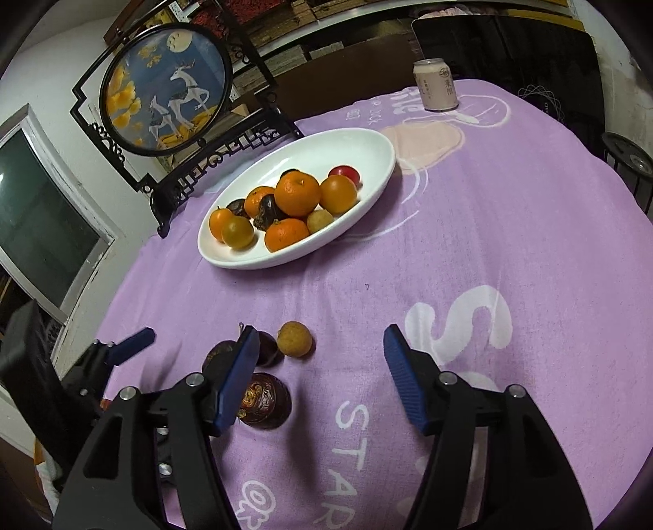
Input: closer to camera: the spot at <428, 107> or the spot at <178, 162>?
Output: The spot at <428, 107>
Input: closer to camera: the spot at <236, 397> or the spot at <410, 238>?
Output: The spot at <236, 397>
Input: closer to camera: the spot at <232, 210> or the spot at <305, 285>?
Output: The spot at <305, 285>
